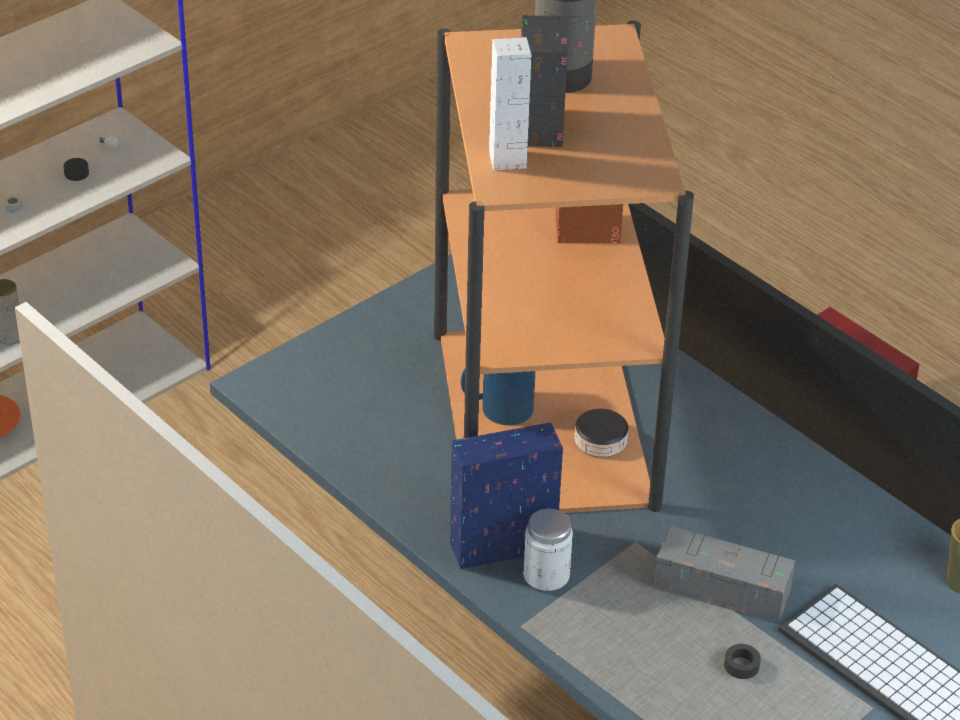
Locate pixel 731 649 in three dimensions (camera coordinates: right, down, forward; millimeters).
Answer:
(365, 420, 3254)

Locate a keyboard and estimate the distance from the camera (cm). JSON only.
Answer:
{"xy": [876, 657], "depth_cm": 325.2}

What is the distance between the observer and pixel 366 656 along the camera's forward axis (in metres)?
2.929

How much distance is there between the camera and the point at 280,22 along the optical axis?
5331mm

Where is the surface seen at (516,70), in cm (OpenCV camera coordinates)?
(4.9, -39.2, 303.6)

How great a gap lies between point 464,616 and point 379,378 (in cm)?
83.4

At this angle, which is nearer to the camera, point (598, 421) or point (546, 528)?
point (546, 528)

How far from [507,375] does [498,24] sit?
2.516m

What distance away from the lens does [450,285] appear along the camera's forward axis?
3909 millimetres

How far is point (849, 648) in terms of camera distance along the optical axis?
3.265 metres

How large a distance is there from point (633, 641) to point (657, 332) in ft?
1.506

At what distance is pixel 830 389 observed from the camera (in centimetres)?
363.2

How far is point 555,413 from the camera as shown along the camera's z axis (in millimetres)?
3648

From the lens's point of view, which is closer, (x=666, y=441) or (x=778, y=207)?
(x=666, y=441)

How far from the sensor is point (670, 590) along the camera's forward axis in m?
3.359

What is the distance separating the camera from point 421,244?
5.288m

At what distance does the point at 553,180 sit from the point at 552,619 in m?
0.662

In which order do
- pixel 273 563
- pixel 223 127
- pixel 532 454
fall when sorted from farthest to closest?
pixel 223 127 > pixel 532 454 > pixel 273 563
